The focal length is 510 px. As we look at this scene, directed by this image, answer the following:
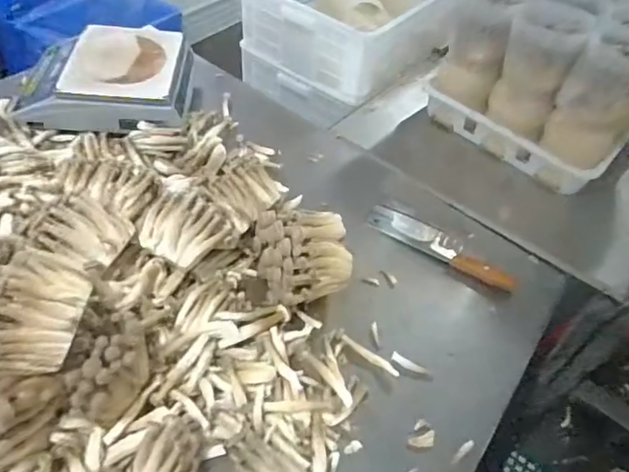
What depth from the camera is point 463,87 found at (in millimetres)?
1131

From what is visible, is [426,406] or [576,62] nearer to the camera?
[426,406]

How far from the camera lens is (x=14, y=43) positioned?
2.14 metres

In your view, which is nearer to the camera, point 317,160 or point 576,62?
point 576,62

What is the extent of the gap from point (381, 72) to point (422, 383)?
0.80 metres

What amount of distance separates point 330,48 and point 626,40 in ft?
2.12

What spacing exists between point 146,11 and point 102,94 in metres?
1.61

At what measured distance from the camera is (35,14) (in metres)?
2.27

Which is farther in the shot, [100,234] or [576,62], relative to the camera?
[576,62]

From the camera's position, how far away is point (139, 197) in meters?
0.88

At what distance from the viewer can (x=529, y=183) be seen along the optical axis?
113.3cm

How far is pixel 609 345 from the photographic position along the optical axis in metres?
1.23

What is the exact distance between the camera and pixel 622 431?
1336 mm

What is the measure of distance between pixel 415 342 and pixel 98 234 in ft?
1.74

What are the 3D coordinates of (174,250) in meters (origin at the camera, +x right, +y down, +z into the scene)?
(-0.210, 0.019, 0.797)

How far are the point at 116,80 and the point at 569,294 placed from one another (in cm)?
114.3

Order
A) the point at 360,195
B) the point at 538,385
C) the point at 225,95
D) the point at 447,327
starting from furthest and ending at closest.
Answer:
the point at 538,385, the point at 225,95, the point at 360,195, the point at 447,327

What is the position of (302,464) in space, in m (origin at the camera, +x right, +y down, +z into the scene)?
(-0.013, 0.285, 0.676)

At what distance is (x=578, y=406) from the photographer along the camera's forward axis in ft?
4.67

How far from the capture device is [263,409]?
27.75 inches

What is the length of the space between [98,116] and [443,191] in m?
0.78

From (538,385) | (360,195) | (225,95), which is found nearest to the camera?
(360,195)

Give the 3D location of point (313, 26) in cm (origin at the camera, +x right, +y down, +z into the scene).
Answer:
(-0.2, -51.1, 121.0)
